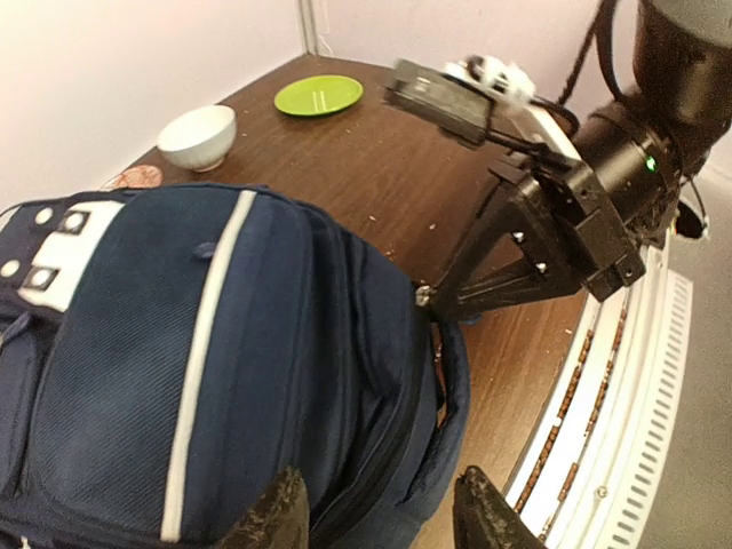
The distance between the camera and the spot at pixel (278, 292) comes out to 7.6 inches.
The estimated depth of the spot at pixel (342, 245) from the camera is 9.2 inches.
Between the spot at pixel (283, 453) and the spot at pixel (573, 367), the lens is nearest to the spot at pixel (283, 453).
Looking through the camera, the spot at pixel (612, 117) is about 6.0 inches away.
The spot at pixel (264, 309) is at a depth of 7.3 inches.
